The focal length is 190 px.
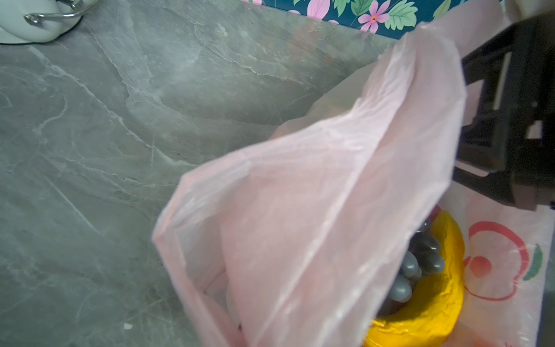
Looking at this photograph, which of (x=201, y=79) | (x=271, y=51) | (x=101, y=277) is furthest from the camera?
(x=271, y=51)

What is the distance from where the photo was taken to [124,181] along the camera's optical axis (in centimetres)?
17.2

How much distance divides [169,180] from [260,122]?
0.116 m

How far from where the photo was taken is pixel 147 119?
0.650ft

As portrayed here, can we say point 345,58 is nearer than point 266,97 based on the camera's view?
No

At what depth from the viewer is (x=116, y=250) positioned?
152 mm

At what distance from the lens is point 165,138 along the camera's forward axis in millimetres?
196

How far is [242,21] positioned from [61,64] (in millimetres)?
227

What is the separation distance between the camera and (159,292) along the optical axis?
149 millimetres

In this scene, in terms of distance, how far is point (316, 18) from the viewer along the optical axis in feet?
1.248

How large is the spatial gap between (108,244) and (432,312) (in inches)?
10.36

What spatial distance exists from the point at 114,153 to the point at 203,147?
79 millimetres

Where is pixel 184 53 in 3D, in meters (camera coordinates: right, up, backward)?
(-0.104, 0.143, -0.243)

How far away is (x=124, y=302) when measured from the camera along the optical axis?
0.142 metres

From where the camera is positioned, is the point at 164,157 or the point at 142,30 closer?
the point at 164,157

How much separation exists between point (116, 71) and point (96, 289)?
200 millimetres

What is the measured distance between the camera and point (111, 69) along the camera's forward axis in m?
0.209

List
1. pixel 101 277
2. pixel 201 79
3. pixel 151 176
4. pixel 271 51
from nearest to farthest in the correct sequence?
pixel 101 277 → pixel 151 176 → pixel 201 79 → pixel 271 51

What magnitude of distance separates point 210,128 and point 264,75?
11.1 centimetres

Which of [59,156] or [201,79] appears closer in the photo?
[59,156]

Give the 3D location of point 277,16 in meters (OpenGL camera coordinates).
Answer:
(0.018, 0.247, -0.323)

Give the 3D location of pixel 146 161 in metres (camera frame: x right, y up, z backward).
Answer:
(-0.114, 0.012, -0.183)

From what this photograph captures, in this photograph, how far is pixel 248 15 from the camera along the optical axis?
0.304 m
